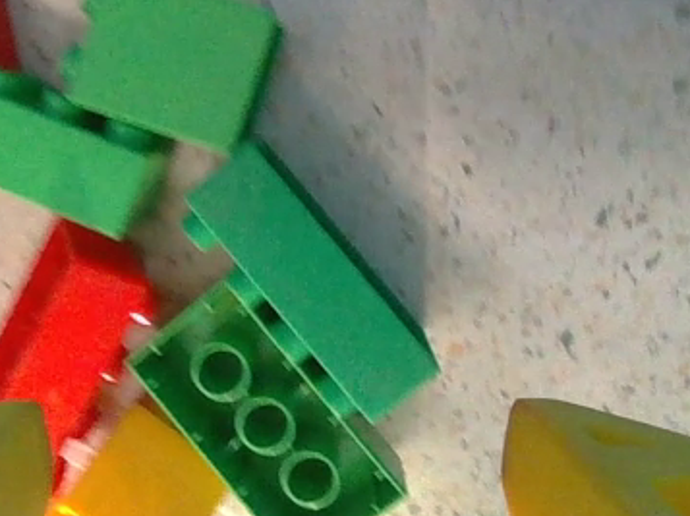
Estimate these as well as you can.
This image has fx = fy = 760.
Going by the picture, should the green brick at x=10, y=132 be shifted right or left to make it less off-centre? Right
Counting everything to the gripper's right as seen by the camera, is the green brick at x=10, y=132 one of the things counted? No
